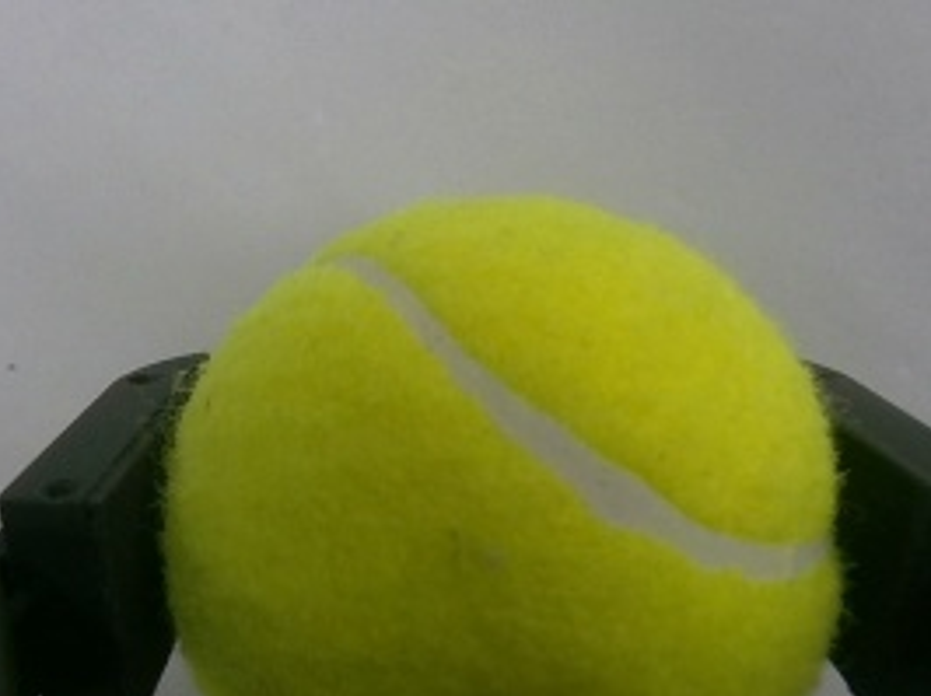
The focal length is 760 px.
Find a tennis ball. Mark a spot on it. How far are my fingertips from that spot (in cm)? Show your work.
Where the fingertips would meet: pixel (478, 463), depth ≈ 11.2 cm
Tennis ball: pixel (505, 477), depth ≈ 6.2 cm
Forward = object depth − fingertip depth = 6.2 − 11.2 = -5.0 cm
Right of the fingertips ≈ -0.2 cm
Down from the fingertips ≈ -0.2 cm
Distance = √(forward² + right² + down²) = √((-5.0)² + (-0.2)² + (-0.2)²) = 5.0 cm
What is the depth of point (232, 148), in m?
0.115
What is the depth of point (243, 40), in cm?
11.5
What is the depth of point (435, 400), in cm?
6.4
